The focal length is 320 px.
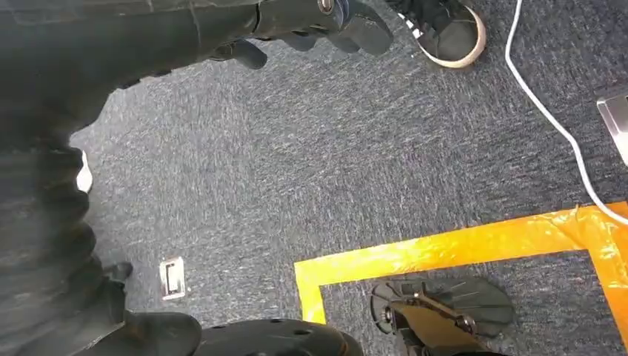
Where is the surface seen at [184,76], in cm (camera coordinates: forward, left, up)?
(109.1, 46.3, 35.3)

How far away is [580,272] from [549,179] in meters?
0.14

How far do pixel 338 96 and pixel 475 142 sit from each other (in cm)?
31.3

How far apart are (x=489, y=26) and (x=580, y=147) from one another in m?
0.26

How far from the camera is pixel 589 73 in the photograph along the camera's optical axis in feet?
1.57

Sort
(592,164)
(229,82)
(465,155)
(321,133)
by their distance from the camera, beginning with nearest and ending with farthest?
(592,164) → (465,155) → (321,133) → (229,82)

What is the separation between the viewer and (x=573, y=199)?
18.53 inches

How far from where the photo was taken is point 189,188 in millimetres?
1007

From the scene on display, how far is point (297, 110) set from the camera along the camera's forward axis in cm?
79.3

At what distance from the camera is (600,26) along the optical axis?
48.0 cm

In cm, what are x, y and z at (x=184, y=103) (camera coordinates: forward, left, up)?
(107.2, 45.4, 25.6)

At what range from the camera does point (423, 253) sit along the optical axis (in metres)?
0.58

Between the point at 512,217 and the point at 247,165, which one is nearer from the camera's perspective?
the point at 512,217

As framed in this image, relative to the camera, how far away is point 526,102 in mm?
520

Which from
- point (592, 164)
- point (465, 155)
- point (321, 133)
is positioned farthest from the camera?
point (321, 133)

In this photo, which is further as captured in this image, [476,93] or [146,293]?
[146,293]

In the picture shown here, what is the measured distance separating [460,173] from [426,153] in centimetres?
7.3

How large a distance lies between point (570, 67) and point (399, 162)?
307mm

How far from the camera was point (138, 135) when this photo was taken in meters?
1.22

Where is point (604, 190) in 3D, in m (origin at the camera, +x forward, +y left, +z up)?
(0.452, -0.412, -0.017)

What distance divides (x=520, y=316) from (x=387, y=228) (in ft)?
0.83

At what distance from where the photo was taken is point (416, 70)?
632 millimetres

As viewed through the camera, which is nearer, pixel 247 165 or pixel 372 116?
pixel 372 116
